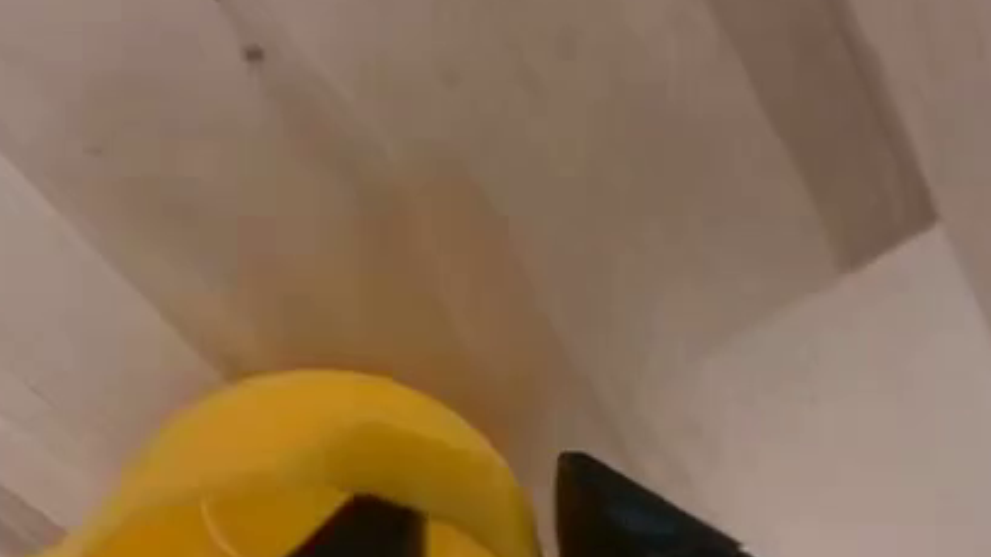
how far should the hand go to the side and up or down to be in front of the yellow cup near <299, 439>
Reply in plain English.
Shift 1.0 inches to the left and 0.4 inches up.
